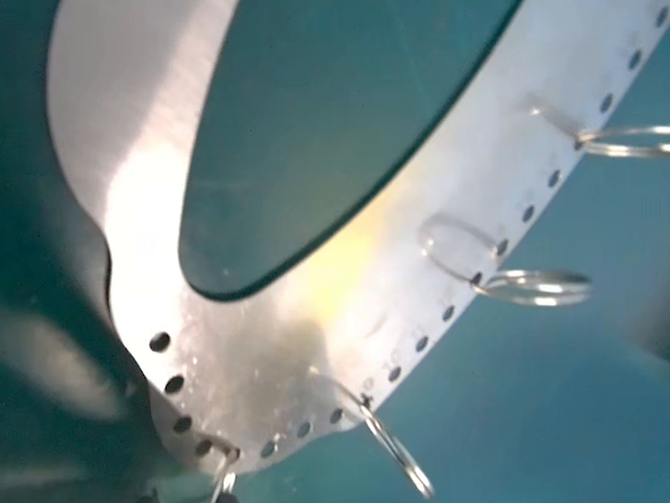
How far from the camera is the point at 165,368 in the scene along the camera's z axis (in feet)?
0.266

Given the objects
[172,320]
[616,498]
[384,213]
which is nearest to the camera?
[172,320]

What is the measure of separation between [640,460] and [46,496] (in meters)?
0.405

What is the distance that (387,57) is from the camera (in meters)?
0.085

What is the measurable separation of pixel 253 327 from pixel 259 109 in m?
0.038

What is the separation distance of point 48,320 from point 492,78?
0.091 metres

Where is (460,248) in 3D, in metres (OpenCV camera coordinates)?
(0.026, -0.001, 0.127)

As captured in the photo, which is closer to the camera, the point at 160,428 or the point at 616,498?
the point at 160,428

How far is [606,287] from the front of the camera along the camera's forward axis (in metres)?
0.200

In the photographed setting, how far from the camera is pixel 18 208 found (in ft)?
0.173

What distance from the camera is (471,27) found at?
96 millimetres

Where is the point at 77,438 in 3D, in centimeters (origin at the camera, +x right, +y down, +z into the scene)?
(-4.3, 3.0, 7.4)

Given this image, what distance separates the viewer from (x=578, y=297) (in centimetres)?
18.7

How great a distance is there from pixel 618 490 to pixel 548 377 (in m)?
0.243

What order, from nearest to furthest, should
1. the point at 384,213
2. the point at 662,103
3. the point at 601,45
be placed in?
1. the point at 384,213
2. the point at 601,45
3. the point at 662,103

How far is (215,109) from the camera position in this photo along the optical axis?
67 mm

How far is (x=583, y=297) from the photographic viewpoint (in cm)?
19.1

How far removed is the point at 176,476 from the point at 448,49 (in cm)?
9.0

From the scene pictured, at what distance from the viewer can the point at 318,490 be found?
0.136 m

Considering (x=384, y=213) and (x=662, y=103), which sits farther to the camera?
(x=662, y=103)

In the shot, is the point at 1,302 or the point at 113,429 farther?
the point at 113,429

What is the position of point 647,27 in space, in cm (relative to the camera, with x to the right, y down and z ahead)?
(6.5, -4.7, 13.6)

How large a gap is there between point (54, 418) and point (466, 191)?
0.302 feet
